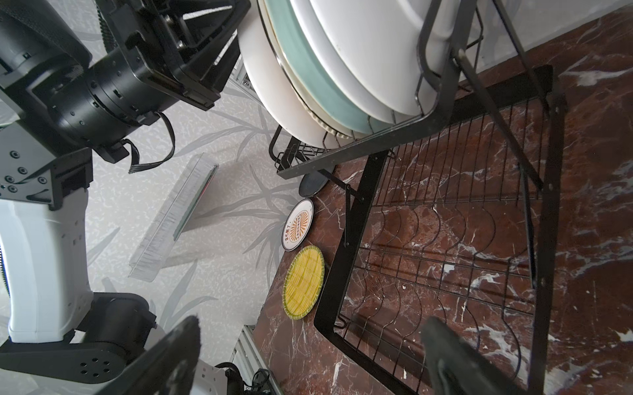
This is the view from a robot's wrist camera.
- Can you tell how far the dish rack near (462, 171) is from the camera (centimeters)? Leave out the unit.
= 38.0
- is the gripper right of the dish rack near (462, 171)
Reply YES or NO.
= NO
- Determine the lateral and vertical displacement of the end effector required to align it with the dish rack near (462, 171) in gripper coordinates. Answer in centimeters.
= right: 26.0 / down: 4.3
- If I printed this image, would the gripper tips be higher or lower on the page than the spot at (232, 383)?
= higher
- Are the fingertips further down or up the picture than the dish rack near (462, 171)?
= down
